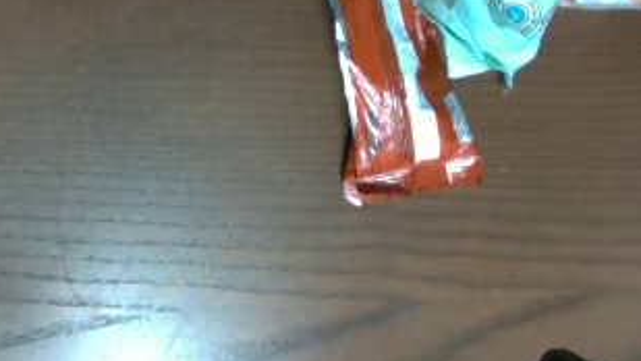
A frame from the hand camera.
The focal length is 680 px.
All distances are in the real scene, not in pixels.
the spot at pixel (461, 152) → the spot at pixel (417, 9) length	57 millimetres.
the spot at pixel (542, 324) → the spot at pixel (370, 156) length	122 millimetres.
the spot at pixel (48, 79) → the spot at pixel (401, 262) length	159 millimetres.
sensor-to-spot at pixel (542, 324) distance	318 millimetres.
